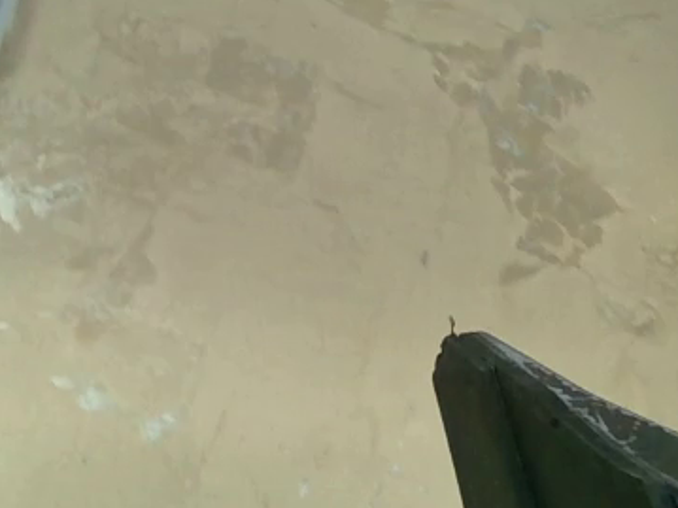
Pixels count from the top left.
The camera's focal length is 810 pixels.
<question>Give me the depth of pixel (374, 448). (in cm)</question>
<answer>about 46.8 cm</answer>
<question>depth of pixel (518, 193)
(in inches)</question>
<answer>about 21.7 in</answer>
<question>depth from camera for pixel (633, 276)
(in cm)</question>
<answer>about 57.0 cm</answer>
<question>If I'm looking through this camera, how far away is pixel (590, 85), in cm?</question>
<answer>about 59.9 cm</answer>
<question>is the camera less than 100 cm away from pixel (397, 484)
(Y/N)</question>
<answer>Y</answer>
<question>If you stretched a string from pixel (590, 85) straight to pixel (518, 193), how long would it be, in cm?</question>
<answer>about 11.3 cm</answer>
